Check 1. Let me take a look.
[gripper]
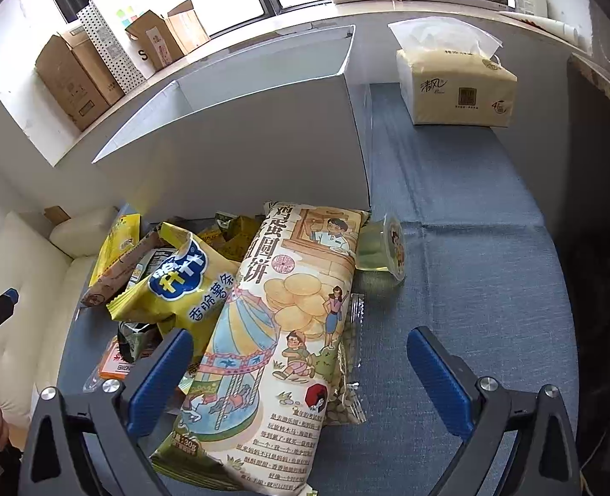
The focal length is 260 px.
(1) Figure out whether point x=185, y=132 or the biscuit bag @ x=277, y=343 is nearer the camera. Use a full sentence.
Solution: Comparing the biscuit bag @ x=277, y=343 and point x=185, y=132, the smaller distance from the camera belongs to the biscuit bag @ x=277, y=343.
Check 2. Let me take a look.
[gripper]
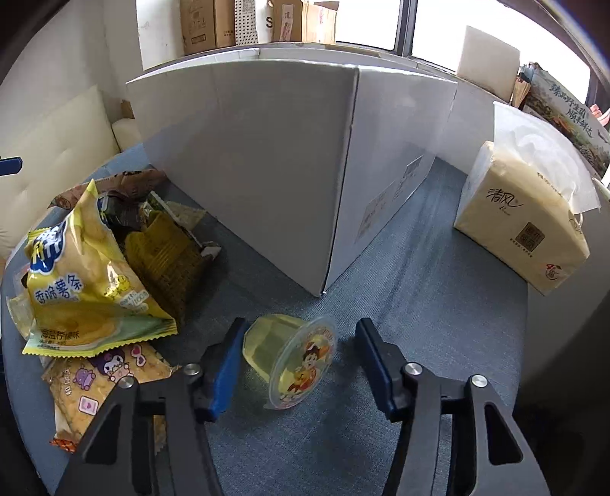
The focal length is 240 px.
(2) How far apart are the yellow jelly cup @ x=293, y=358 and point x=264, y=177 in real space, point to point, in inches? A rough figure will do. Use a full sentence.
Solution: Between the yellow jelly cup @ x=293, y=358 and point x=264, y=177, the distance is 3 in.
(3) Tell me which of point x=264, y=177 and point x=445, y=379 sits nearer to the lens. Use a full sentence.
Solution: Between point x=445, y=379 and point x=264, y=177, the nearer to the camera turns out to be point x=445, y=379.
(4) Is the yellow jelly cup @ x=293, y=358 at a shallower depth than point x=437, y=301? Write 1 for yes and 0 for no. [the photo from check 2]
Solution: 1
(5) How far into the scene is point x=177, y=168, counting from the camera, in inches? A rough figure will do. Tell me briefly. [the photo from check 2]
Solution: Point x=177, y=168 sits 7 in from the camera.
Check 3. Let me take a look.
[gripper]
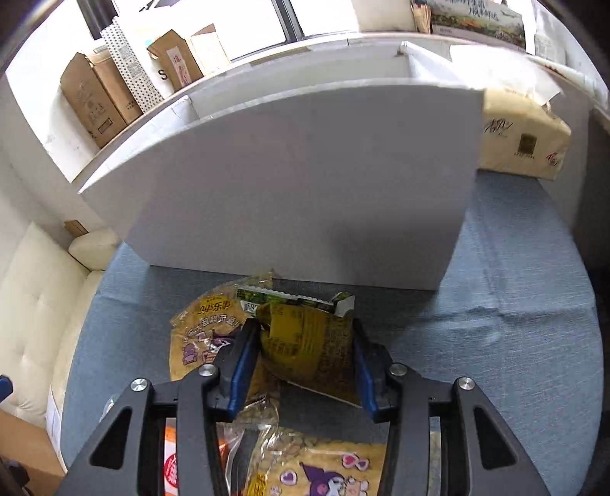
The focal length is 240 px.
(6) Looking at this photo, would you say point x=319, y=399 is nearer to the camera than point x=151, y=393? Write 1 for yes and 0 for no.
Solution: 0
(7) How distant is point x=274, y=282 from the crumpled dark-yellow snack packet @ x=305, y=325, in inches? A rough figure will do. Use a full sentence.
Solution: The segment joining the crumpled dark-yellow snack packet @ x=305, y=325 and point x=274, y=282 has a length of 3 in.
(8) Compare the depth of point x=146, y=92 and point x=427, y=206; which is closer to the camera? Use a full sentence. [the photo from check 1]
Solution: Looking at point x=146, y=92 and point x=427, y=206, what sits nearer the lens is point x=427, y=206.
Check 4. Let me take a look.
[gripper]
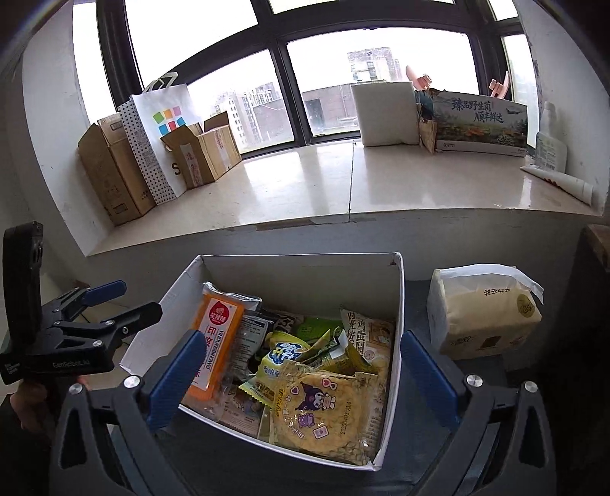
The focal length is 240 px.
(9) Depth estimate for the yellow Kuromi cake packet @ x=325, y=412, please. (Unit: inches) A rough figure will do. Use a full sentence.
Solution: Looking through the camera, the yellow Kuromi cake packet @ x=325, y=412 is about 7 in away.
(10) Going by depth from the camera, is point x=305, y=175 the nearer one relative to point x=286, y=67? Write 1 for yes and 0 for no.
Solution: 1
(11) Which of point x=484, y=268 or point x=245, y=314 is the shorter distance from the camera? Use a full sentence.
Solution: Point x=484, y=268 and point x=245, y=314 differ in depth, and the closer of them is point x=484, y=268.
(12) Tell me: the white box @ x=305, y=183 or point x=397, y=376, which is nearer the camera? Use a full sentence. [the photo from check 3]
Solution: When the white box @ x=305, y=183 and point x=397, y=376 are compared by distance to the camera, the closer is point x=397, y=376.
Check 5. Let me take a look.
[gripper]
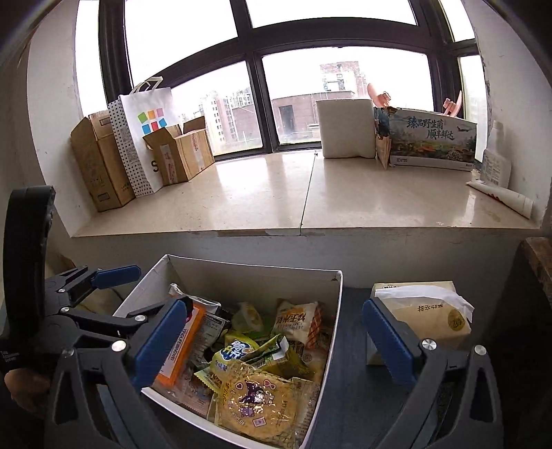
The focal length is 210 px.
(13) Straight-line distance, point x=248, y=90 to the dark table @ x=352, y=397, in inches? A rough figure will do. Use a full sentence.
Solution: The actual distance between point x=248, y=90 and the dark table @ x=352, y=397 is close to 37 in.
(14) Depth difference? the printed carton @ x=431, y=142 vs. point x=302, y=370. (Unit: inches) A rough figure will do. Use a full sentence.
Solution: Seen from the camera, the printed carton @ x=431, y=142 lies further off than point x=302, y=370 by about 8 in.
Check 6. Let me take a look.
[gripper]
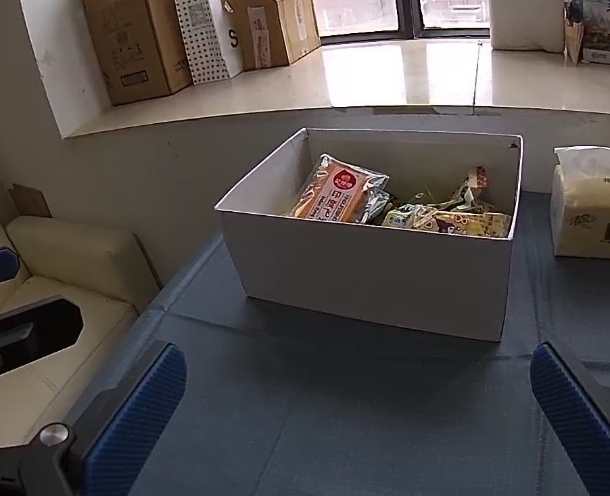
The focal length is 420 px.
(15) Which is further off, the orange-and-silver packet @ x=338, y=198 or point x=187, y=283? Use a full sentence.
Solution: Of the orange-and-silver packet @ x=338, y=198 and point x=187, y=283, the camera is farther from point x=187, y=283.
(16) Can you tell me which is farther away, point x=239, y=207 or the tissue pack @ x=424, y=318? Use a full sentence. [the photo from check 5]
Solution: Of point x=239, y=207 and the tissue pack @ x=424, y=318, the more remote from the camera is point x=239, y=207.
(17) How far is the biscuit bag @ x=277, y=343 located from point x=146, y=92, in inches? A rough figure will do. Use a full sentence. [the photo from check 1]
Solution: The distance separating the biscuit bag @ x=277, y=343 and point x=146, y=92 is roughly 21 in.
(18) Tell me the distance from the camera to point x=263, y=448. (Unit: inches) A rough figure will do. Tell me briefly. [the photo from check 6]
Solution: The distance between the lens and point x=263, y=448 is 13 in.
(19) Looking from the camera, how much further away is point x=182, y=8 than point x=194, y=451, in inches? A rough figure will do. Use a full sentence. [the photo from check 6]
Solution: With point x=194, y=451 set to zero depth, point x=182, y=8 sits at 19 in.
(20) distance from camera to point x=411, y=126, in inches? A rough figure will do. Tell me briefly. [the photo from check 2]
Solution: The camera sees point x=411, y=126 at a depth of 4 in.
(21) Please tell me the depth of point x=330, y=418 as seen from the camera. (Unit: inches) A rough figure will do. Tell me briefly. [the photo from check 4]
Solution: In camera coordinates, point x=330, y=418 has a depth of 6 in.
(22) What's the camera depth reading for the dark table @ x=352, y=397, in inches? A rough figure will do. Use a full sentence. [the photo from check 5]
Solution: The dark table @ x=352, y=397 lies at roughly 8 in from the camera.
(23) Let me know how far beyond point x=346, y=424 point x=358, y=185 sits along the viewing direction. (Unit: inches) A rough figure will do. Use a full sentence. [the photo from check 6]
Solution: Relative to the camera, point x=358, y=185 is deeper than point x=346, y=424 by 6 in.
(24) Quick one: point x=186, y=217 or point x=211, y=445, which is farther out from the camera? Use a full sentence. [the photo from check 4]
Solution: From the camera's viewpoint, the farther of point x=211, y=445 and point x=186, y=217 is point x=186, y=217.
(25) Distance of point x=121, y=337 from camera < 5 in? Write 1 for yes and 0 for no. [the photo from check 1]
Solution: 0
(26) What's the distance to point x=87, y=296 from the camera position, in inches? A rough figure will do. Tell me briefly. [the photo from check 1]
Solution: The range from the camera to point x=87, y=296 is 8 in.
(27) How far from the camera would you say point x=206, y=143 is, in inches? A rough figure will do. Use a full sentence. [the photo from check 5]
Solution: The estimated depth of point x=206, y=143 from the camera is 31 in.
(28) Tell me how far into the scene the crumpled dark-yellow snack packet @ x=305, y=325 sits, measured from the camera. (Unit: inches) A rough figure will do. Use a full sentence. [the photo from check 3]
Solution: In camera coordinates, the crumpled dark-yellow snack packet @ x=305, y=325 has a depth of 4 in.
